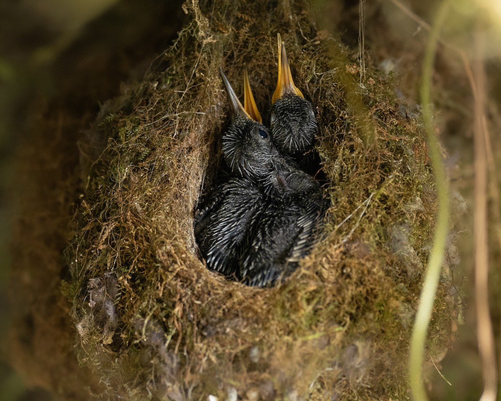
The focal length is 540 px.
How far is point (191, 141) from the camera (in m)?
0.132
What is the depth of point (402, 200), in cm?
11.7
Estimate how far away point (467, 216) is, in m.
0.141
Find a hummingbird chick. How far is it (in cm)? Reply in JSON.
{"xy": [257, 203], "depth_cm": 13.4}
